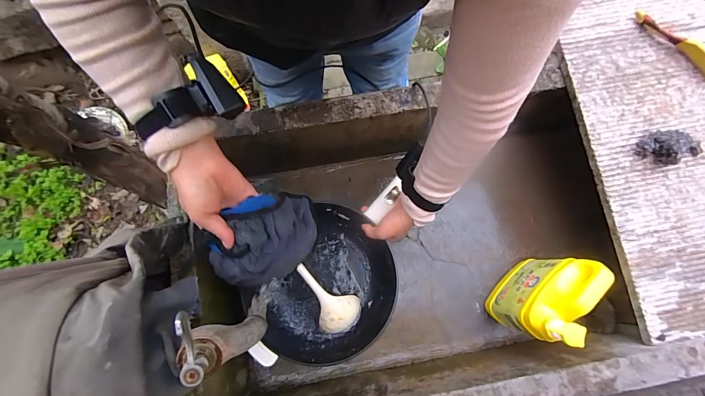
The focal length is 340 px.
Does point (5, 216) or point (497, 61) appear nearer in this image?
point (497, 61)

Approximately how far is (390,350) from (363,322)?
4.27 inches

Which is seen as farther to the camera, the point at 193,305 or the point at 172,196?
the point at 172,196

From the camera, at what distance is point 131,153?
0.837m

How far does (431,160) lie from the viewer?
426 millimetres

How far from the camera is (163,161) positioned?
37.2 centimetres

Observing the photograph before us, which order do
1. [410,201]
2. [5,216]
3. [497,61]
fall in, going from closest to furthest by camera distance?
[497,61] < [410,201] < [5,216]

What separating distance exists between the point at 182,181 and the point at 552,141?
77.9 cm

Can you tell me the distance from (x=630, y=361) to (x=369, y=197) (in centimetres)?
51.3

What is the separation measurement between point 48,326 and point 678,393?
899 millimetres

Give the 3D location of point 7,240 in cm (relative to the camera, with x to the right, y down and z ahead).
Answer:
(-123.0, 15.1, 119.8)

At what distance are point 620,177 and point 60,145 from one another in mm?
1011

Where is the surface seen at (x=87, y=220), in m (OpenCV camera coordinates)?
(-0.988, 0.082, 1.253)

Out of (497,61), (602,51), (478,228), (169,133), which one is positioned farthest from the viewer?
(478,228)

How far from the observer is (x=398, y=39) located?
588mm

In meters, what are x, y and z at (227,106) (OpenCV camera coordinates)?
(-0.142, -0.105, 0.382)

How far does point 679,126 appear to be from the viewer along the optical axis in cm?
56.3

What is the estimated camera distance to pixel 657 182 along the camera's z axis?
21.32 inches

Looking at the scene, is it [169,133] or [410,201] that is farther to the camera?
[410,201]

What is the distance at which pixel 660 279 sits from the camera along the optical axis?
1.699 feet

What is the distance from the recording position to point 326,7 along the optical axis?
23.8 cm

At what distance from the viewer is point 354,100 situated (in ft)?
1.883

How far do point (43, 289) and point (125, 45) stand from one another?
0.232 metres
